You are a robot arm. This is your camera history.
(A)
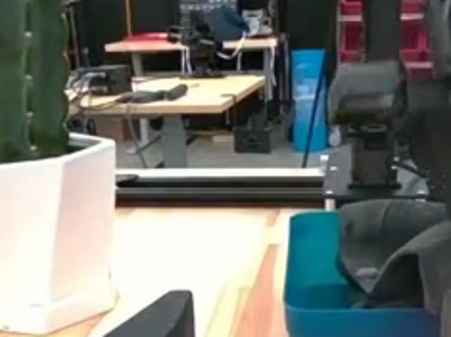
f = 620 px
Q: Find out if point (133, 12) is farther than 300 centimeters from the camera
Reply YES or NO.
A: YES
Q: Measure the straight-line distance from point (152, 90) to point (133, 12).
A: 162.3 centimeters
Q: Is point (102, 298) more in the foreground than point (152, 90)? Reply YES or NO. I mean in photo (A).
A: YES
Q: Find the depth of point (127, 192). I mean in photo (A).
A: 84.9 centimeters
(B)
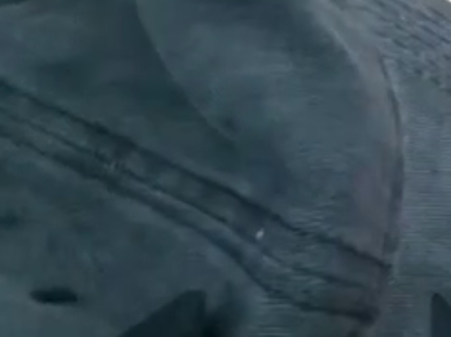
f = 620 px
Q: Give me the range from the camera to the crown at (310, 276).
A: 10.5 centimeters
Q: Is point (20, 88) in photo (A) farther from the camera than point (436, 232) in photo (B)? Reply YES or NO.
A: YES
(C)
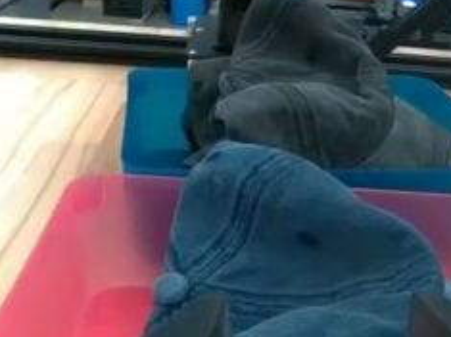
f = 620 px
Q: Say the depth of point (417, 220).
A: 34.3 centimeters
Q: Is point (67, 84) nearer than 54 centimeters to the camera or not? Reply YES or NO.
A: NO
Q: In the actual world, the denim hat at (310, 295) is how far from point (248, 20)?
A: 26.2 centimeters
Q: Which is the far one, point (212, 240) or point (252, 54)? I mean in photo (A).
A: Point (252, 54)
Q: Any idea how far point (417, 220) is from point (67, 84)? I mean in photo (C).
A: 44.6 centimeters
